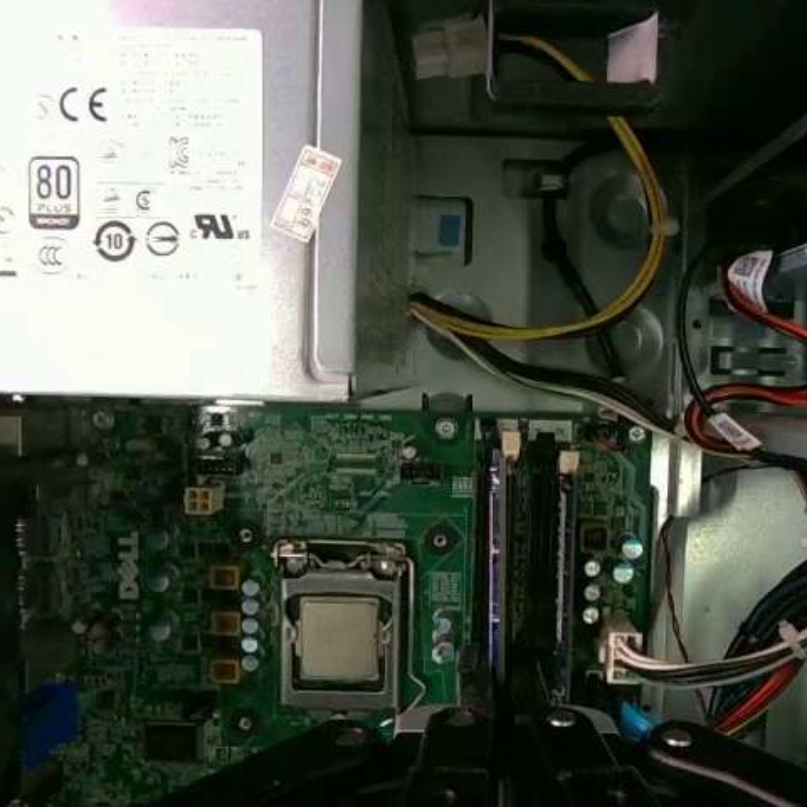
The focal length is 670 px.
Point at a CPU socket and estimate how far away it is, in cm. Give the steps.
Location: (342, 639)
Edge pixels: (279, 627), (399, 627)
Apparent size = 399 - 279 = 120 px
True size ≈ 4.5 cm
Distance = focal length * true size / apparent size = 670 * 4.5 / 120 = 25.1 cm
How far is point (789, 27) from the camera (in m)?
0.15
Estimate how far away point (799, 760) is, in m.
0.28
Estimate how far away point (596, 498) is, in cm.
25.5
